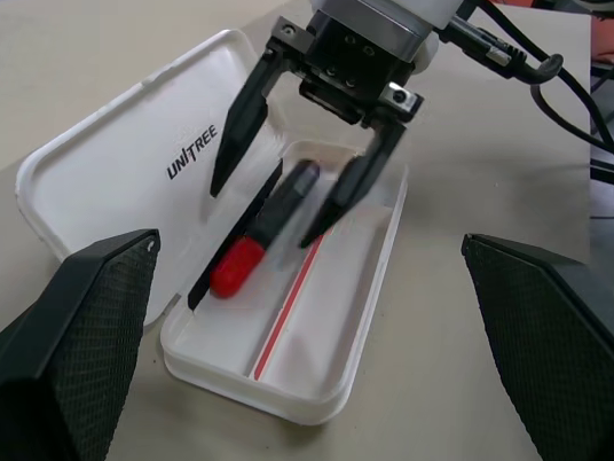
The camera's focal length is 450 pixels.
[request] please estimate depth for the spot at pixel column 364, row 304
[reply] about 0.253 m
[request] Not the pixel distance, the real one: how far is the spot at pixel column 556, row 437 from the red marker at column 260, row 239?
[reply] about 0.210 m
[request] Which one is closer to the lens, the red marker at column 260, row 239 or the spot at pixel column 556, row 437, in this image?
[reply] the spot at pixel column 556, row 437
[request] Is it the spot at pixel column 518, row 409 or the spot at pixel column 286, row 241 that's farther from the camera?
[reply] the spot at pixel column 286, row 241
